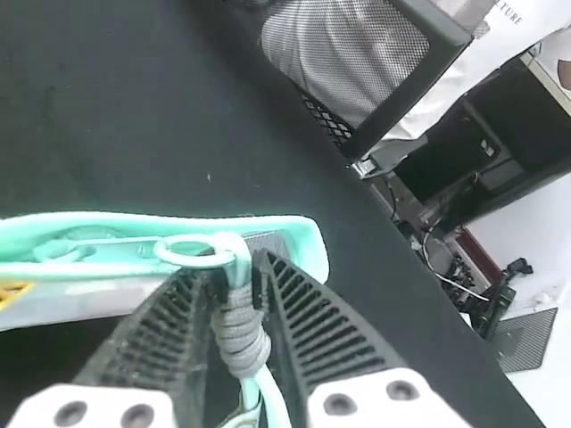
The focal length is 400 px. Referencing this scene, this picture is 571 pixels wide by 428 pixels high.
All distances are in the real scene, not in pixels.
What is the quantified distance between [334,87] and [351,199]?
0.268 metres

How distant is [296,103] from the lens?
50.6 centimetres

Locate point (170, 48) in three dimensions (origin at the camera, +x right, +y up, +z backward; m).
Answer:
(-0.122, 0.180, -0.454)

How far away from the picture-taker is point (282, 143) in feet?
1.519

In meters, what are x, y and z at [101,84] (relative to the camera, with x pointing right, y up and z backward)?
(-0.172, 0.120, -0.390)

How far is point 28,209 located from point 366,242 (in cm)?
32.2

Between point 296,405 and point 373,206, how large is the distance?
0.415m

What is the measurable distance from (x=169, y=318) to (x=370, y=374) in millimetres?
49

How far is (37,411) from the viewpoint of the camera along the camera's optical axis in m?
0.071

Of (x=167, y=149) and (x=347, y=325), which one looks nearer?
(x=347, y=325)

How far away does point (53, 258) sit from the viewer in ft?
0.472

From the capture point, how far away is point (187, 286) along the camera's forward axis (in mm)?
118

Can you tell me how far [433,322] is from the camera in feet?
1.450

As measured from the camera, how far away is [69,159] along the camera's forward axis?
341 mm

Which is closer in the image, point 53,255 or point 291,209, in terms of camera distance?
point 53,255

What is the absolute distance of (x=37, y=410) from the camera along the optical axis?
0.071 m
